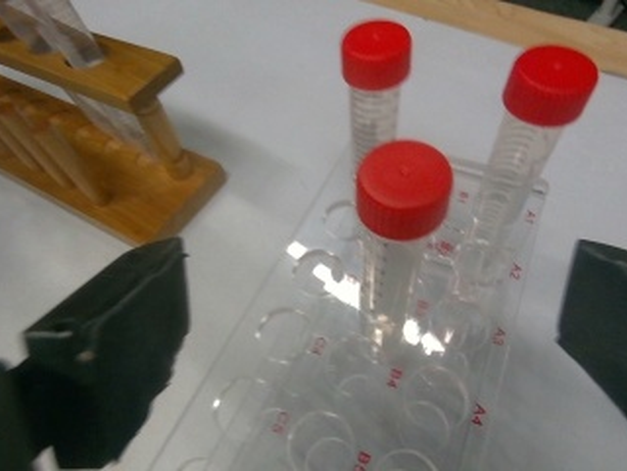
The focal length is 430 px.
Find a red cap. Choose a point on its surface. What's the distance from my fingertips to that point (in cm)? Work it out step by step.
Where the fingertips would meet: pixel (364, 259), depth ≈ 11.2 cm
Red cap: pixel (404, 171), depth ≈ 9.0 cm
Ahead = object depth - fingertip depth = 9.0 - 11.2 = -2.2 cm
Right of the fingertips ≈ 0.7 cm
Down from the fingertips ≈ -2.0 cm
Total distance = sqrt(ahead^2 + right^2 + down^2) = sqrt((-2.2)^2 + 0.7^2 + (-2.0)^2) = 3.1 cm
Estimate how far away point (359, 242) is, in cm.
15.2
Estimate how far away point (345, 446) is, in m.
0.11
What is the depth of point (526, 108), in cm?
11.0
